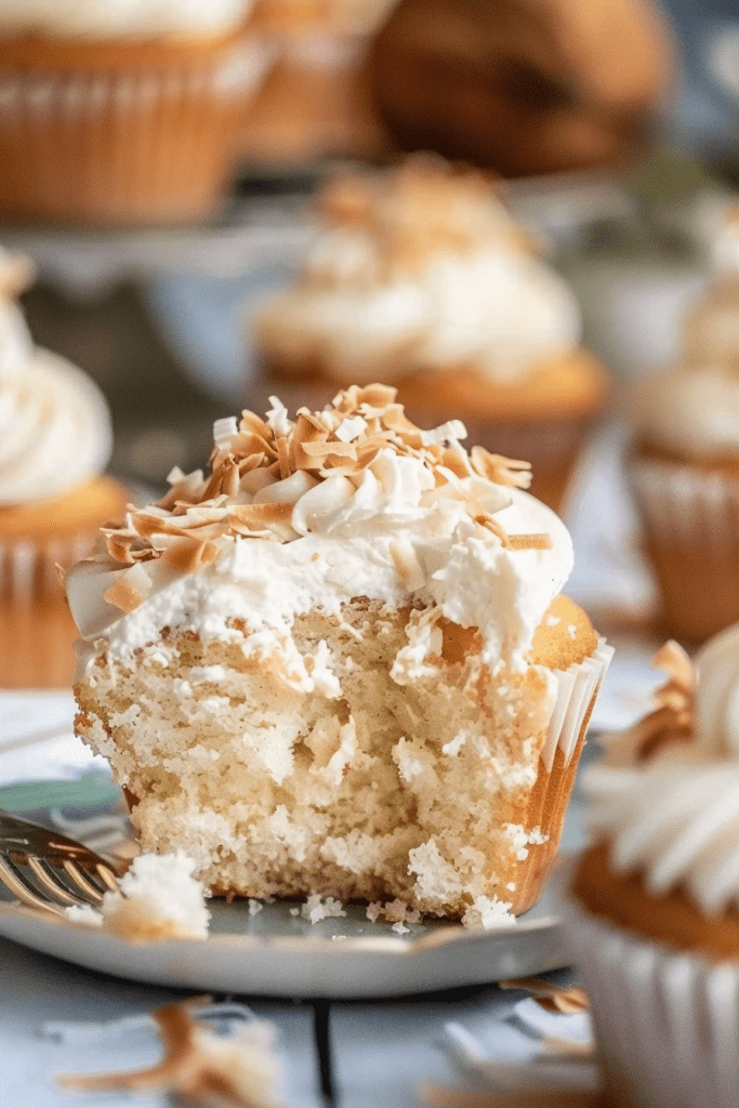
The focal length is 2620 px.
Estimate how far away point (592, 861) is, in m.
0.28
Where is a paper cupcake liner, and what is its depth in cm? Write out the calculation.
Pixel: (557, 769)
Edges: (519, 913), (602, 638)
Size in pixels = sqrt((602 - 519)^2 + (913 - 638)^2) = 287 px
Physical size ≈ 3.7 cm
Distance = focal length * physical size / size in pixels = 2620 * 3.7 / 287 = 33.8 cm
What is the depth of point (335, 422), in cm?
34.2
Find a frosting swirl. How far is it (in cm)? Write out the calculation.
Pixel: (328, 537)
Edges: (71, 571), (558, 523)
Size in pixels = sqrt((558 - 71)^2 + (571 - 523)^2) = 489 px
Physical size ≈ 6.2 cm
Distance = focal length * physical size / size in pixels = 2620 * 6.2 / 489 = 33.2 cm
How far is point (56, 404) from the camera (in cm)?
47.9
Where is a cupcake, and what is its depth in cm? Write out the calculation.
Pixel: (341, 663)
Edges: (142, 509), (558, 836)
Size in pixels = sqrt((558 - 142)^2 + (836 - 509)^2) = 529 px
Physical size ≈ 6.7 cm
Distance = focal length * physical size / size in pixels = 2620 * 6.7 / 529 = 33.2 cm
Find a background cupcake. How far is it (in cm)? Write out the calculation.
Pixel: (439, 316)
Edges: (319, 236), (592, 419)
Size in pixels = sqrt((592 - 319)^2 + (419 - 236)^2) = 329 px
Physical size ≈ 7.1 cm
Distance = focal length * physical size / size in pixels = 2620 * 7.1 / 329 = 56.5 cm
